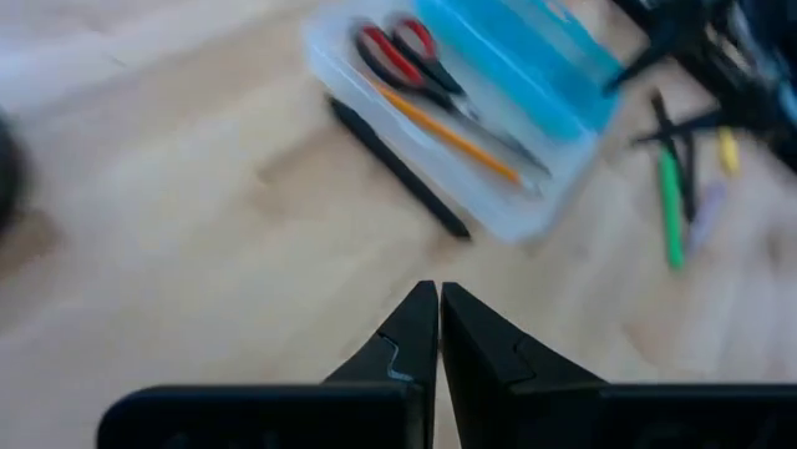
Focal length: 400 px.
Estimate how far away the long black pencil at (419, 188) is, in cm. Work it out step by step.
Real size ≈ 14.6 cm
Edges: (329, 98), (469, 238)
Size in pixels = √((469 - 329)² + (238 - 98)²) = 198 px
Distance = focal length × real size / size in pixels = 400 × 14.6 / 198 = 29.5 cm
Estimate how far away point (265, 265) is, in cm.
23.1
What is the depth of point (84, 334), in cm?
18.5
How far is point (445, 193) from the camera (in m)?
0.304
